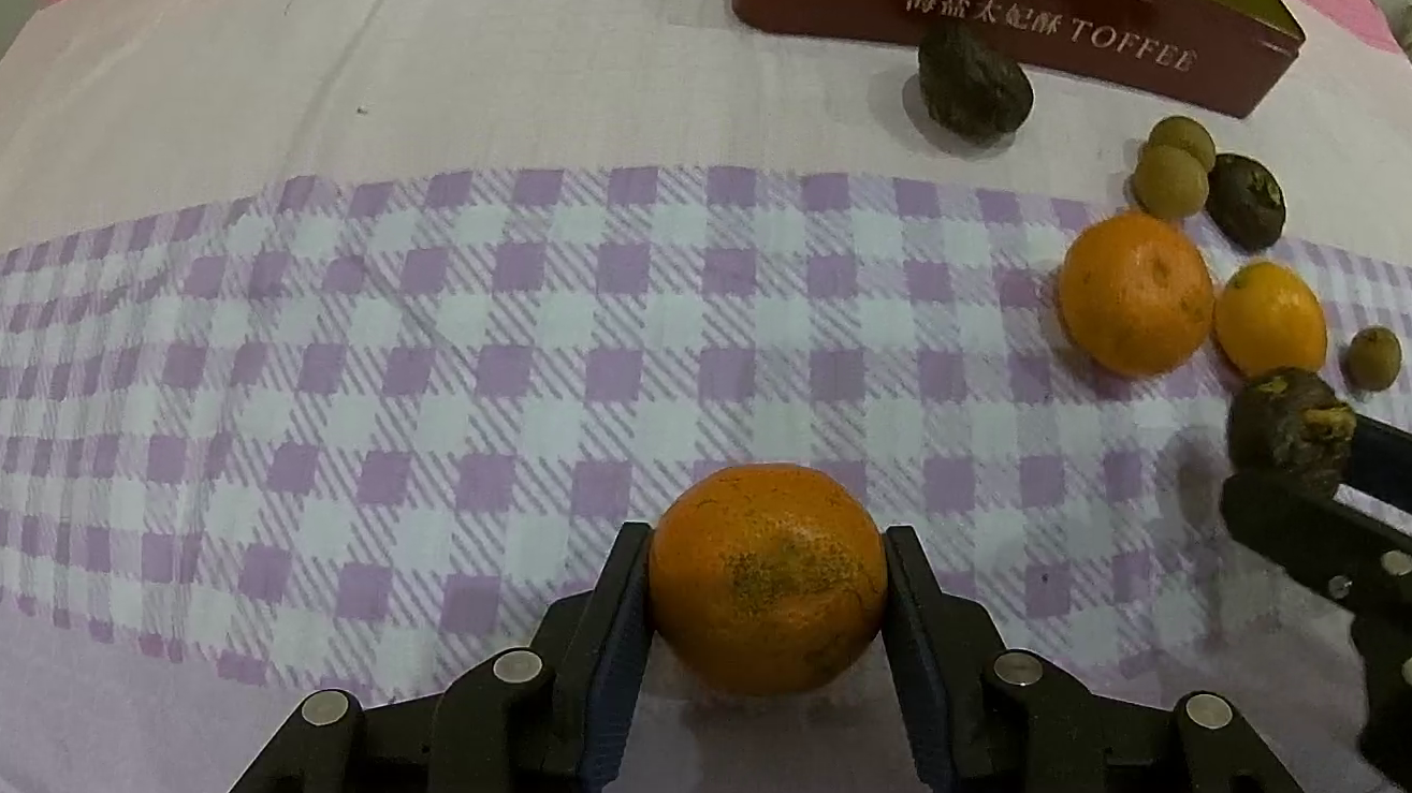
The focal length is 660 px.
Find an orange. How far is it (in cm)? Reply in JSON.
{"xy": [763, 560], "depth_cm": 9.6}
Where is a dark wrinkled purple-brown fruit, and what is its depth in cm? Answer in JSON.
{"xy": [978, 96], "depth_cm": 16.5}
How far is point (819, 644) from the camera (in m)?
0.10
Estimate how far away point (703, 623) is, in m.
0.10
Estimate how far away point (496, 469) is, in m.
0.13
